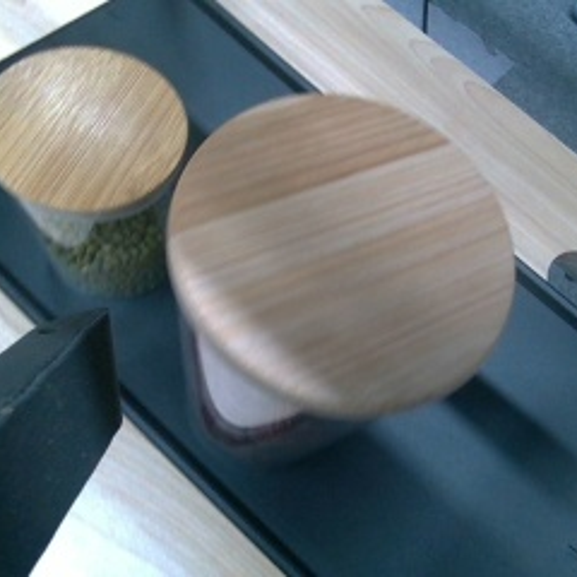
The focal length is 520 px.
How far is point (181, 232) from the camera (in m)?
0.127
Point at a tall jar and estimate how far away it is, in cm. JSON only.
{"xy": [340, 258], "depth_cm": 13.3}
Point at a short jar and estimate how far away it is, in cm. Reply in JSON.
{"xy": [82, 155], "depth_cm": 22.7}
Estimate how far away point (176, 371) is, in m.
0.289
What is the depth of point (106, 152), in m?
0.230
